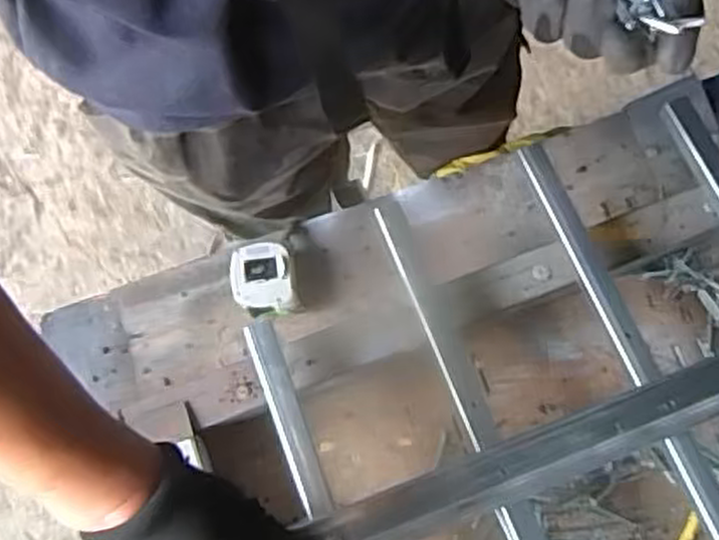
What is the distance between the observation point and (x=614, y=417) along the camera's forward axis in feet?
1.86

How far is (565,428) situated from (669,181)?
0.27 metres

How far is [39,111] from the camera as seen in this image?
1.56m

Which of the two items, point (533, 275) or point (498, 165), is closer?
point (533, 275)

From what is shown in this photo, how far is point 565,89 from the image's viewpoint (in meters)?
1.54

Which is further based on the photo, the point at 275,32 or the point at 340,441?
the point at 340,441

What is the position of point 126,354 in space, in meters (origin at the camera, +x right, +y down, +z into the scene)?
(-0.203, 0.074, 0.696)

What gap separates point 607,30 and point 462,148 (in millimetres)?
644

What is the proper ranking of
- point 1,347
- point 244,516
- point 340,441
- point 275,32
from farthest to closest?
point 340,441 > point 275,32 > point 244,516 > point 1,347

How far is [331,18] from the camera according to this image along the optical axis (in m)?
0.47

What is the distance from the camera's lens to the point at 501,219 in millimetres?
709

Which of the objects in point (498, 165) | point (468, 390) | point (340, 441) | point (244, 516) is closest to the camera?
point (244, 516)

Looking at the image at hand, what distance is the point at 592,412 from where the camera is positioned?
1.865 ft

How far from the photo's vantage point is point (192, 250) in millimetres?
1441

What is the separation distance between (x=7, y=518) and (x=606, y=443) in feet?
3.62

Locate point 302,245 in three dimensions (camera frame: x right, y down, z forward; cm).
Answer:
(-5.0, -2.2, 70.6)

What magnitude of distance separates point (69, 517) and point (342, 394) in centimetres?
27.6

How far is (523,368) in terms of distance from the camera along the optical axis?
0.67 m

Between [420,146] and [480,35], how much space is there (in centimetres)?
34.9

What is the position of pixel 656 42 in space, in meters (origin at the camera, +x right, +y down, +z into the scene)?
(0.154, -0.118, 0.411)

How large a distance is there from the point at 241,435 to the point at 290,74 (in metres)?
0.29

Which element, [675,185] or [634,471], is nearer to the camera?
[634,471]

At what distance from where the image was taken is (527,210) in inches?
27.80
